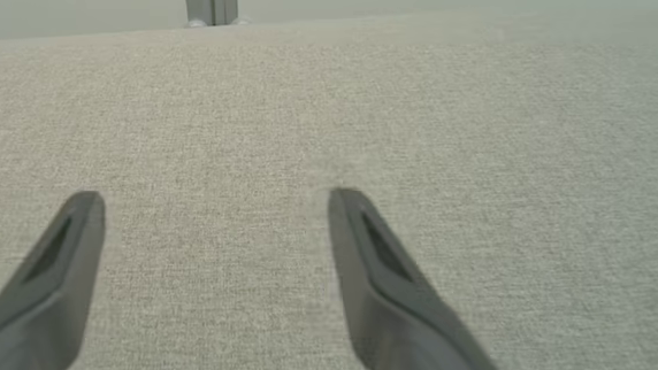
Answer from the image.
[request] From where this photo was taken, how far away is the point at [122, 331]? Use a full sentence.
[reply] The estimated depth of the point at [122, 331] from the camera is 20.4 centimeters.
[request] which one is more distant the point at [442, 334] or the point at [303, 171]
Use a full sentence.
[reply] Of the point at [442, 334] and the point at [303, 171], the more remote from the camera is the point at [303, 171].
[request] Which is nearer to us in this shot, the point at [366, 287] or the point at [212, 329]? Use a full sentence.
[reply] Between the point at [366, 287] and the point at [212, 329], the one closer to the camera is the point at [366, 287].
